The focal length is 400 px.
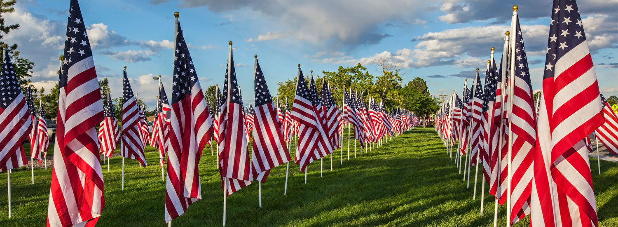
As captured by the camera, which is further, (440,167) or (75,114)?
(440,167)

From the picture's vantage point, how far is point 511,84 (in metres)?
5.75

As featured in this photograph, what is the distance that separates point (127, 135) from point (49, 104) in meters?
55.3

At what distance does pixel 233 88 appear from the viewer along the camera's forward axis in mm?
8781

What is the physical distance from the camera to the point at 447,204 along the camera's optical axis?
10148mm

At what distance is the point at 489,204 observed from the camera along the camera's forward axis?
1026 cm

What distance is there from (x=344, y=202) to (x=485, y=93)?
14.4ft

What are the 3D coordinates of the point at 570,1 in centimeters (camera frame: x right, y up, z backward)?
(327, 140, -499)

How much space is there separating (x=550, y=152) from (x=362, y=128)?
16.2 metres

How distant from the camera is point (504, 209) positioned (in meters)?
9.51

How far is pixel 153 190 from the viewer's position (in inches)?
495

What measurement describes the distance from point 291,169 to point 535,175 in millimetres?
12992

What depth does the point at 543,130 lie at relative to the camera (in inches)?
200

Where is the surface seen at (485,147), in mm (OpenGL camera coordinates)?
(3666, -707, -8305)

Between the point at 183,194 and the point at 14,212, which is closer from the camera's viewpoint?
the point at 183,194

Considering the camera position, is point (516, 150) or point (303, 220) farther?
point (303, 220)

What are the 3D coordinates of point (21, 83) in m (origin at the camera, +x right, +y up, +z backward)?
(-23.21, 2.41, -32.19)

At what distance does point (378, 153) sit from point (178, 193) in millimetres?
18889

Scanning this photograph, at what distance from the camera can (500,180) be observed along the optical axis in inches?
285

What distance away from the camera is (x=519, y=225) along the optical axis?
8.41m

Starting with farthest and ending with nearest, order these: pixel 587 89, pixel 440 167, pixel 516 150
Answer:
pixel 440 167
pixel 516 150
pixel 587 89

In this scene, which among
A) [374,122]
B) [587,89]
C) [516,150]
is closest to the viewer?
[587,89]

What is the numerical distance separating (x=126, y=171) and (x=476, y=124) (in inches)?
549
